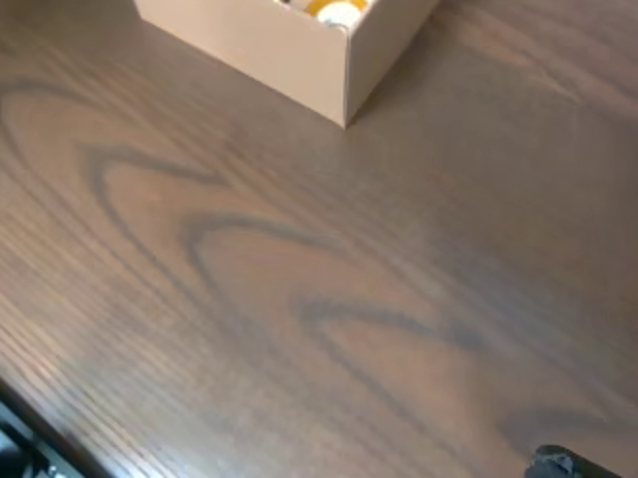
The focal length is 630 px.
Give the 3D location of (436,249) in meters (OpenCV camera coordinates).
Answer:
(0.073, 0.007, 0.419)

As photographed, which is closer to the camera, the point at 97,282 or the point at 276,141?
the point at 97,282

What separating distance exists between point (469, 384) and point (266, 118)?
225 mm

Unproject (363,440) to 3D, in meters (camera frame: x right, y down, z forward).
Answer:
(0.025, 0.120, 0.376)

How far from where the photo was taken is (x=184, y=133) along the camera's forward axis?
452 millimetres

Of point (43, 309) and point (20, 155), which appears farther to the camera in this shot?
point (20, 155)

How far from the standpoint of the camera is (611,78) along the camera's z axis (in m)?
0.46

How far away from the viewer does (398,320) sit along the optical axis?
1.318 ft

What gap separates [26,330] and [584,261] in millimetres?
364

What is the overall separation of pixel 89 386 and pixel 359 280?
7.41 inches

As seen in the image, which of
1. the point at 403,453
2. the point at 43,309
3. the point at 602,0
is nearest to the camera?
the point at 403,453

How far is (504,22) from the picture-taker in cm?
48.1

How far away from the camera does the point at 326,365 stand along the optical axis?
39.2 centimetres

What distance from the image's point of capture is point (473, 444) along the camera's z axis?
37.5 centimetres

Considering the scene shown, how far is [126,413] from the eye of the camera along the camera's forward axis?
380 mm

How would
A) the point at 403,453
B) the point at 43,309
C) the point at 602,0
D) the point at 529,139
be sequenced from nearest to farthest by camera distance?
the point at 403,453
the point at 43,309
the point at 529,139
the point at 602,0

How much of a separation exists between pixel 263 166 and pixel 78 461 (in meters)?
0.23

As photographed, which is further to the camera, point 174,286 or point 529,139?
point 529,139

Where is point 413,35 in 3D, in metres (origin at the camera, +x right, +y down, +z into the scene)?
(0.066, -0.147, 0.478)

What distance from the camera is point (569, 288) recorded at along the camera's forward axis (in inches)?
16.11

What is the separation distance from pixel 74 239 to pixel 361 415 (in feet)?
0.75

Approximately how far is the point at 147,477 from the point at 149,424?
3.1 cm

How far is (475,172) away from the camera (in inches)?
17.26
